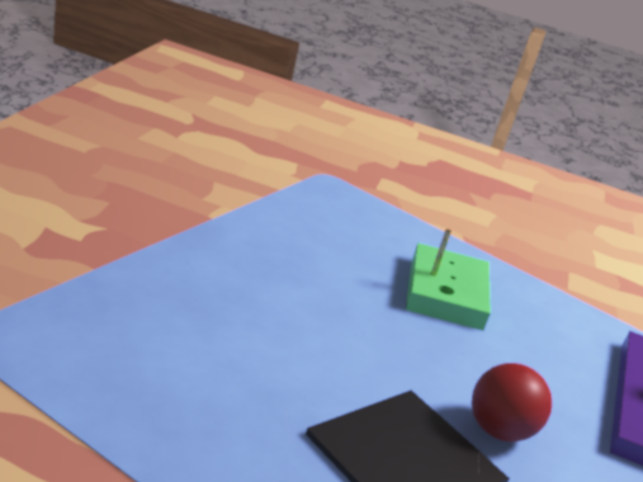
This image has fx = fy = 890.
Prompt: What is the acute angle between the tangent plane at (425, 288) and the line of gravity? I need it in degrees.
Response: 89

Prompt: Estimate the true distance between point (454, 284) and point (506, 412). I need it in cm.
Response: 14.5

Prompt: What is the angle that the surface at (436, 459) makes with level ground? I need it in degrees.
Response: 0

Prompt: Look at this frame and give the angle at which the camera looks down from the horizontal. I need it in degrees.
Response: 29

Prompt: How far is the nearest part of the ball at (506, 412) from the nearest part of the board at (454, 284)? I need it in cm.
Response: 7.8

